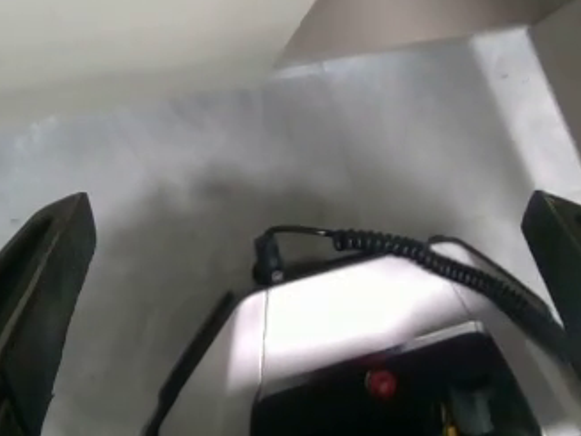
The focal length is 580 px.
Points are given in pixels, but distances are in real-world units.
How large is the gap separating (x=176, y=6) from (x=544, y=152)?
0.696 m

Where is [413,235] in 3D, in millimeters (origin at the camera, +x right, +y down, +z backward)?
(177, 26, -847)

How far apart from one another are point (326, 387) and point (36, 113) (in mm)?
409

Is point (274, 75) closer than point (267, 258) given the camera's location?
No

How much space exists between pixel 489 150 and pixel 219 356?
1.885 ft

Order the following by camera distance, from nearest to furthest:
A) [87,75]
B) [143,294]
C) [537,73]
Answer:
[87,75] → [143,294] → [537,73]

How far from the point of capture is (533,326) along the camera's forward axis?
0.592 metres

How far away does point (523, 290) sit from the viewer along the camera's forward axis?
592 mm

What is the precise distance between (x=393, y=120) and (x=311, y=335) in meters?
0.426

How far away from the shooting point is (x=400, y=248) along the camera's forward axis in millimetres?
562

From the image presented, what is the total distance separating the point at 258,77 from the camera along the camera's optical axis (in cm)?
70.9

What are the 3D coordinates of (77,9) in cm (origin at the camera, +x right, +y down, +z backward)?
(-14.3, -13.9, -38.6)

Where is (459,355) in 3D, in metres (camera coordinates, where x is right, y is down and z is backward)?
(0.169, 0.137, -0.580)

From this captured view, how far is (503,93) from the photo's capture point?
0.913m

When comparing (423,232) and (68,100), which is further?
(423,232)

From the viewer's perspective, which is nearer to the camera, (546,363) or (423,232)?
(546,363)

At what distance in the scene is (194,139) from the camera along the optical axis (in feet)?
2.520

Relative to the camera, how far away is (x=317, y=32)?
2.315 ft

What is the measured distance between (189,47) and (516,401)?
1.555 feet

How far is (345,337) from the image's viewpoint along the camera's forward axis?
0.546m

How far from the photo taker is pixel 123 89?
0.601 m

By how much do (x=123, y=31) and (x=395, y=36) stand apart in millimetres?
401

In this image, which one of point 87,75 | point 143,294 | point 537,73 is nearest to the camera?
point 87,75
